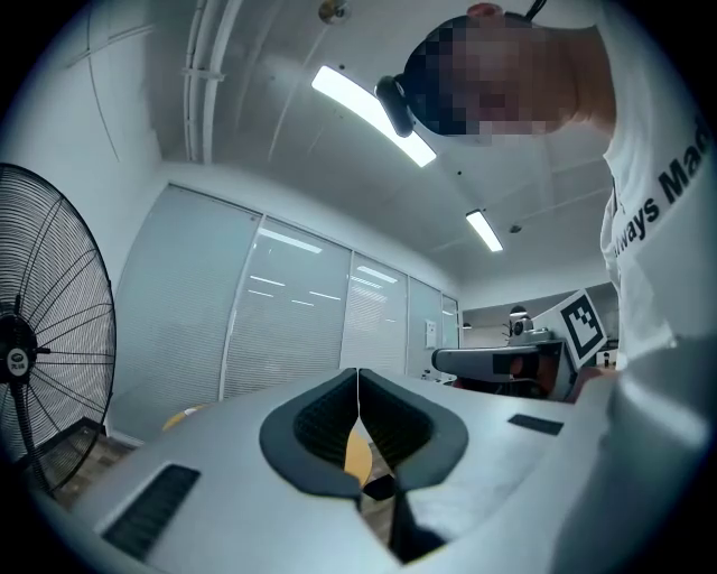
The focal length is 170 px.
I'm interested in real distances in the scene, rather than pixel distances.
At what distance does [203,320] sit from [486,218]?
4.466 m

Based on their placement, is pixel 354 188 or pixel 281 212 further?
pixel 354 188

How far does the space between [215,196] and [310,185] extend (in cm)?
115.5

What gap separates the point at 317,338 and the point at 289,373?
17.57 inches

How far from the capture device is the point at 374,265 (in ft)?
7.743

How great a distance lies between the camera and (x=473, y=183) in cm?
221.0

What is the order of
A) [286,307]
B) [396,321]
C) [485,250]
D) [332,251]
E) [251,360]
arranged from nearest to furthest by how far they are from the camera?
[251,360]
[286,307]
[332,251]
[396,321]
[485,250]

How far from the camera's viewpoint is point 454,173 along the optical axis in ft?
7.011

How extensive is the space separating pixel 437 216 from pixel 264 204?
9.399 ft

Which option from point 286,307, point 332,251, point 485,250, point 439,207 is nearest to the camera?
point 286,307

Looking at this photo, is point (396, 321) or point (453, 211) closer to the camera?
point (396, 321)

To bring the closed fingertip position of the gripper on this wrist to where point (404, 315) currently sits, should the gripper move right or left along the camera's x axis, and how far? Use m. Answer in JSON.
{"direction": "right", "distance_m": 0.695}

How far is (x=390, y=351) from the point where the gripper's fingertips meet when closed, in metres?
2.274

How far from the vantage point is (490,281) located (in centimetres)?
347.9

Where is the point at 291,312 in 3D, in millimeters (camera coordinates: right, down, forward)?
(-654, 241, 1571)

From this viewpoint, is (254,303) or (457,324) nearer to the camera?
(254,303)

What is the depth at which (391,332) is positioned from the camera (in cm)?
227.6

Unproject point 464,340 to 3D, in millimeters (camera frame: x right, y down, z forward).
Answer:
(3175, 1592, 4491)

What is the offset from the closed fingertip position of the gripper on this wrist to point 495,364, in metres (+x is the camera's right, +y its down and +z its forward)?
(0.121, 0.020, 0.016)

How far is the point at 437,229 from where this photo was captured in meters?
3.170

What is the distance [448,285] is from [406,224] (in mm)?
1752

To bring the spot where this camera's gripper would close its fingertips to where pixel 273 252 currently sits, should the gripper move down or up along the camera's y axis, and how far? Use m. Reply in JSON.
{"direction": "up", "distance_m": 0.402}

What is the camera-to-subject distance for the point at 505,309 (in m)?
3.420

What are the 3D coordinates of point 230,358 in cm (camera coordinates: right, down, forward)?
(-108.7, 59.8, 116.3)

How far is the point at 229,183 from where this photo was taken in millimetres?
1347

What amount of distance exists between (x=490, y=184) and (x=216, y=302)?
399.6cm

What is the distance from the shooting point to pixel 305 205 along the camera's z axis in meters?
1.876
